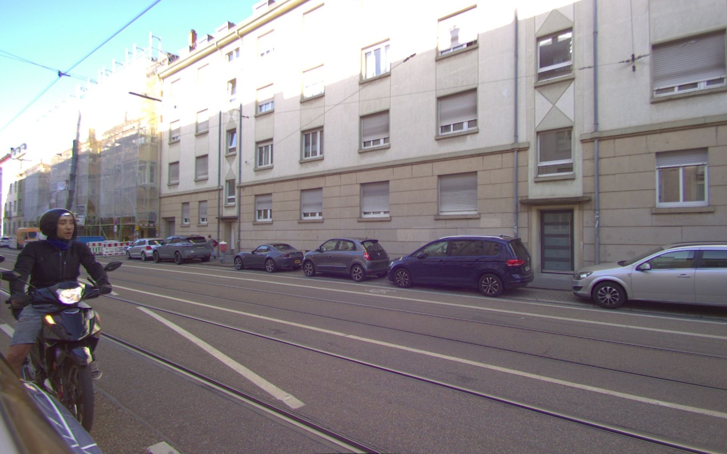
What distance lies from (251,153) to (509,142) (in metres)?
15.7

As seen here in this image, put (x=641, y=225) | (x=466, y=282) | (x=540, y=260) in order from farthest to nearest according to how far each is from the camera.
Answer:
1. (x=540, y=260)
2. (x=641, y=225)
3. (x=466, y=282)

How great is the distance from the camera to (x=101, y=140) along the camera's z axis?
1567 inches

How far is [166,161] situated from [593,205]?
98.7ft

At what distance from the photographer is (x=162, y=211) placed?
30920mm

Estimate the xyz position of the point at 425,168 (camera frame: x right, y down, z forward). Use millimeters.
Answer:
(2853, -2361, 16018)

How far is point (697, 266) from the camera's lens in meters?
7.78

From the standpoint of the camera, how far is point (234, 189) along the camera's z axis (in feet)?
80.8

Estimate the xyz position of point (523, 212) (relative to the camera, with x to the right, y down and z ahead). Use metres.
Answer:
(5.93, -0.45, 13.57)

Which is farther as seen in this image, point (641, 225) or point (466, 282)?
point (641, 225)

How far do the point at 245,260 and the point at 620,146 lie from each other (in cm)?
1501

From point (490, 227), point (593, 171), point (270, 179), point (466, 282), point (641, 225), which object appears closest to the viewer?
point (466, 282)

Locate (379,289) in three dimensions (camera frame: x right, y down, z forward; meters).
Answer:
(0.65, 1.87, 11.36)

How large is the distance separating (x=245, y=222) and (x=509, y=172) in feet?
53.3

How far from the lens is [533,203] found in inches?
527

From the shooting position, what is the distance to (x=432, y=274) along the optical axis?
37.1 ft

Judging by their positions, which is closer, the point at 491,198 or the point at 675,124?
the point at 675,124

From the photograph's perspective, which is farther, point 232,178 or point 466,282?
point 232,178

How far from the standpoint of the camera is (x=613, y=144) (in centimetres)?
1194

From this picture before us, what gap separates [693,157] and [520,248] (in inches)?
233

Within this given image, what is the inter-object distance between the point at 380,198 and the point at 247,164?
34.5 ft

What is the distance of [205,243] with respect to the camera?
22008 mm

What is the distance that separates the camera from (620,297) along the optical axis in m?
8.48
